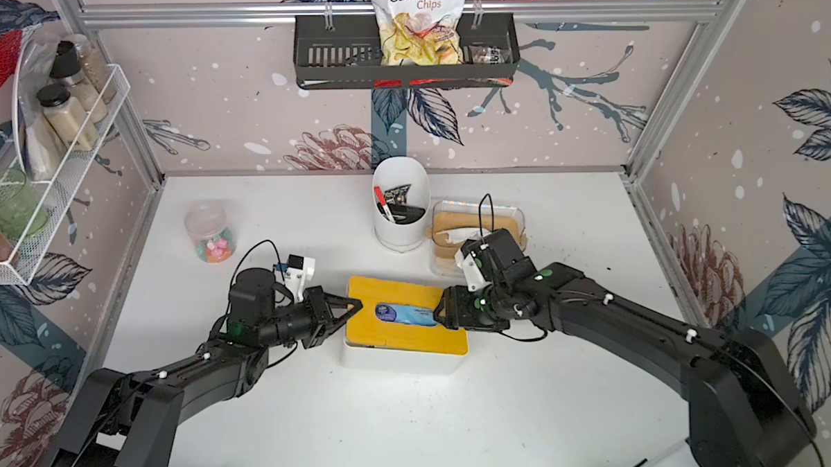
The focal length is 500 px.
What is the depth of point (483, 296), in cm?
76.1
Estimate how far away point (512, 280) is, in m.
0.692
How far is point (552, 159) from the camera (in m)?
1.258
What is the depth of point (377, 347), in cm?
84.7
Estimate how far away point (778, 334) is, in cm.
86.0
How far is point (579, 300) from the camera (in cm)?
59.4
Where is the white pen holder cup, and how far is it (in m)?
(400, 185), 1.054 m
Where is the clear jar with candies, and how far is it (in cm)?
(212, 229), 100.6 cm
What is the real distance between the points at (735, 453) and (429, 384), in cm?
51.1
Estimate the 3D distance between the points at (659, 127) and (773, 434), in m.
0.864
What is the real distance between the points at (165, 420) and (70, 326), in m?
0.590
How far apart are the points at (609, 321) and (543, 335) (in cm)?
15.9
